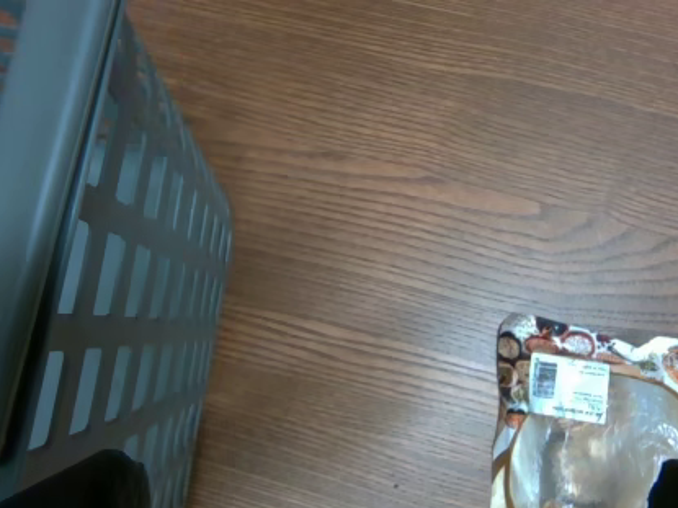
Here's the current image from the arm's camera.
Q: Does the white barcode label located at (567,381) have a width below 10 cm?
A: Yes.
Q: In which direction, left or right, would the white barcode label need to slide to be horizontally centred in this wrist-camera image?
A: Left.
